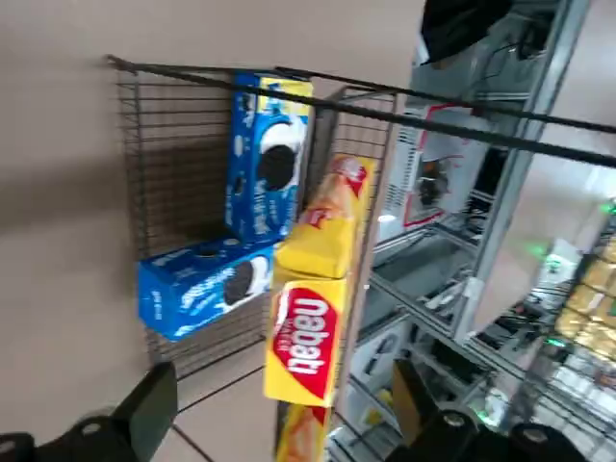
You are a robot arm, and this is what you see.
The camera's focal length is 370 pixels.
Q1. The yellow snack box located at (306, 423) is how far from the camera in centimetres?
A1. 33.6

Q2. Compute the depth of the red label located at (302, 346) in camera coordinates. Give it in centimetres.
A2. 17.9

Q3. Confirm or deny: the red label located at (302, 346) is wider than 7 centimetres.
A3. No

